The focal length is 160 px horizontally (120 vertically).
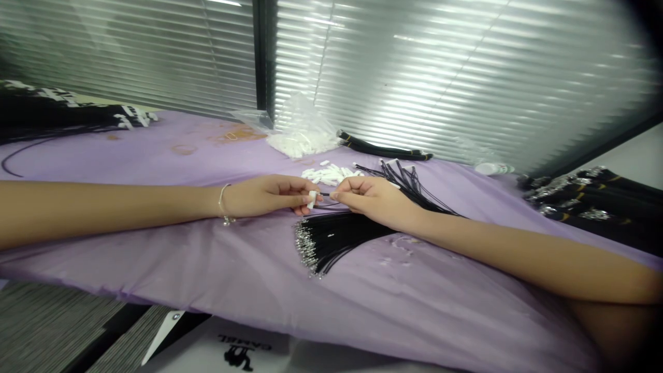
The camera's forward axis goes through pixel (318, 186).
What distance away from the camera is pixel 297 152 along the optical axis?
41.0 centimetres

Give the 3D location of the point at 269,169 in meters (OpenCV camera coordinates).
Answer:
(-0.095, -0.043, 0.317)

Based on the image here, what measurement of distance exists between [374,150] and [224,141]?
429 mm

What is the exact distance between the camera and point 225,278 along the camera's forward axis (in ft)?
0.457

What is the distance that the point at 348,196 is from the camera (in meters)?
0.188

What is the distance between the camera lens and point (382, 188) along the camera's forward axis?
0.188 m

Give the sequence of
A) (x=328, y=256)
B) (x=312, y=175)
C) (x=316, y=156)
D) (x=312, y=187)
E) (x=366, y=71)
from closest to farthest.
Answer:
1. (x=328, y=256)
2. (x=312, y=187)
3. (x=312, y=175)
4. (x=316, y=156)
5. (x=366, y=71)

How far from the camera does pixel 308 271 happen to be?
0.515 ft

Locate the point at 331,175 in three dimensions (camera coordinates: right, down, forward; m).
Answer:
(0.026, -0.029, 0.331)

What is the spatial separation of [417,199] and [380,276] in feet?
0.669

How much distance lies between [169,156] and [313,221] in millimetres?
309

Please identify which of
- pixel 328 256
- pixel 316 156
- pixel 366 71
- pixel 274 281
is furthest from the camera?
pixel 366 71

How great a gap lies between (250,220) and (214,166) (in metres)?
0.172

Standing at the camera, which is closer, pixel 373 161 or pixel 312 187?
pixel 312 187

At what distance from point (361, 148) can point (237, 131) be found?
0.398 metres

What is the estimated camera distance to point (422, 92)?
48.4 centimetres

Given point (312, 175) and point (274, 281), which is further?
point (312, 175)

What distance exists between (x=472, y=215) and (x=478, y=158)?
405mm

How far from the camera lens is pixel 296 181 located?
7.98 inches

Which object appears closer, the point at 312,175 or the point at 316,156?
the point at 312,175

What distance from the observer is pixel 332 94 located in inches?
20.77

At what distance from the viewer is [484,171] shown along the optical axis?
0.504 metres

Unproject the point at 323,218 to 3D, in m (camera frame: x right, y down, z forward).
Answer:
(0.007, 0.060, 0.226)
